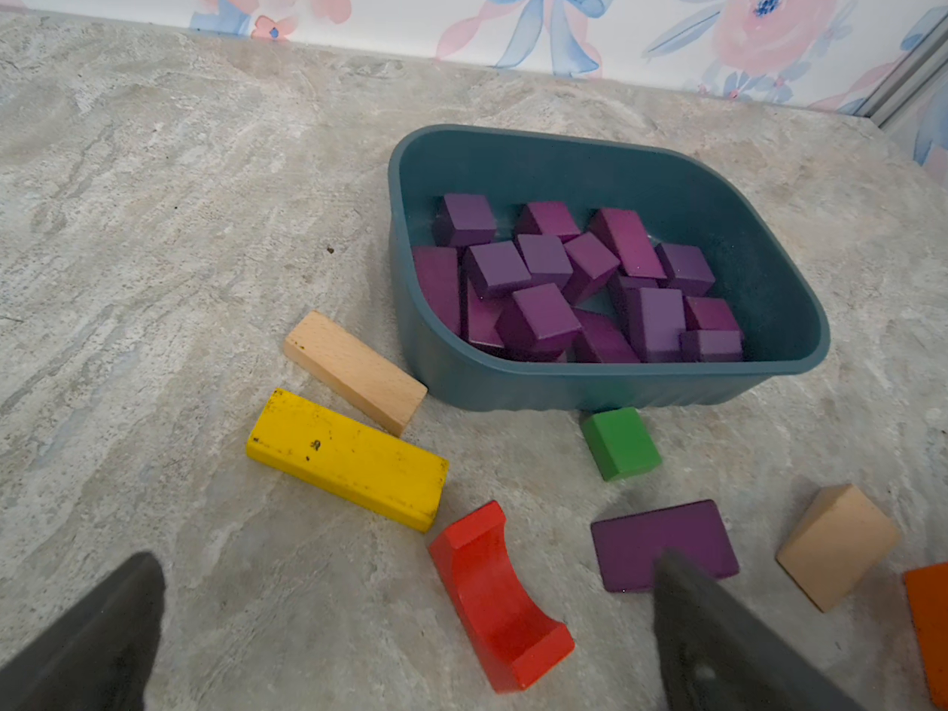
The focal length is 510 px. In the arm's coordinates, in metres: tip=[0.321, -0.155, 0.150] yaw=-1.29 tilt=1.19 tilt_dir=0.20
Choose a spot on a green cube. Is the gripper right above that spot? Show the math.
Green cube: at (618, 439)
Going straight down, the gripper lands at: (336, 662)
Error right in the picture: about 0.137 m
Error up in the picture: about 0.092 m
Picture right, in the arm's axes = (cos(yaw), sin(yaw)) = (cos(-1.29), sin(-1.29)) = (0.277, -0.961)
Picture up, in the arm's axes = (-sin(yaw), cos(yaw)) = (0.961, 0.277)
Move = error right * picture right + error up * picture up = 0.137 * (0.277, -0.961) + 0.092 * (0.961, 0.277) = (0.126, -0.106) m
New position = tip + move = (0.321, -0.155) + (0.126, -0.106) = (0.447, -0.261) m
Length of the move = sqrt(0.126^2 + (-0.106)^2) = 0.165 m
Lined up (within 0.02 m)? 0.165 >= 0.02, so no
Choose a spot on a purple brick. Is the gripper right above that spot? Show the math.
Purple brick: at (633, 540)
Going straight down, the gripper lands at: (336, 662)
Error right in the picture: about 0.129 m
Error up in the picture: about 0.044 m
Picture right, in the arm's axes = (cos(yaw), sin(yaw)) = (cos(-1.29), sin(-1.29)) = (0.277, -0.961)
Picture up, in the arm's axes = (-sin(yaw), cos(yaw)) = (0.961, 0.277)
Move = error right * picture right + error up * picture up = 0.129 * (0.277, -0.961) + 0.044 * (0.961, 0.277) = (0.078, -0.112) m
New position = tip + move = (0.321, -0.155) + (0.078, -0.112) = (0.399, -0.267) m
Length of the move = sqrt(0.078^2 + (-0.112)^2) = 0.136 m
Lined up (within 0.02 m)? 0.136 >= 0.02, so no
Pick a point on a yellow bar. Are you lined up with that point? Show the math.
Yellow bar: at (317, 446)
Going straight down, the gripper lands at: (336, 662)
Error right in the picture: about -0.018 m
Error up in the picture: about 0.074 m
Picture right, in the arm's axes = (cos(yaw), sin(yaw)) = (cos(-1.29), sin(-1.29)) = (0.277, -0.961)
Picture up, in the arm's axes = (-sin(yaw), cos(yaw)) = (0.961, 0.277)
Move = error right * picture right + error up * picture up = -0.018 * (0.277, -0.961) + 0.074 * (0.961, 0.277) = (0.066, 0.038) m
New position = tip + move = (0.321, -0.155) + (0.066, 0.038) = (0.387, -0.117) m
Length of the move = sqrt(0.066^2 + 0.038^2) = 0.076 m
Lined up (within 0.02 m)? 0.076 >= 0.02, so no
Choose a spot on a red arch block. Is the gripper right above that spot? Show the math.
Red arch block: at (522, 643)
Going straight down, the gripper lands at: (336, 662)
Error right in the picture: about 0.068 m
Error up in the picture: about 0.004 m
Picture right, in the arm's axes = (cos(yaw), sin(yaw)) = (cos(-1.29), sin(-1.29)) = (0.277, -0.961)
Picture up, in the arm's axes = (-sin(yaw), cos(yaw)) = (0.961, 0.277)
Move = error right * picture right + error up * picture up = 0.068 * (0.277, -0.961) + 0.004 * (0.961, 0.277) = (0.023, -0.064) m
New position = tip + move = (0.321, -0.155) + (0.023, -0.064) = (0.344, -0.219) m
Length of the move = sqrt(0.023^2 + (-0.064)^2) = 0.068 m
Lined up (within 0.02 m)? 0.068 >= 0.02, so no
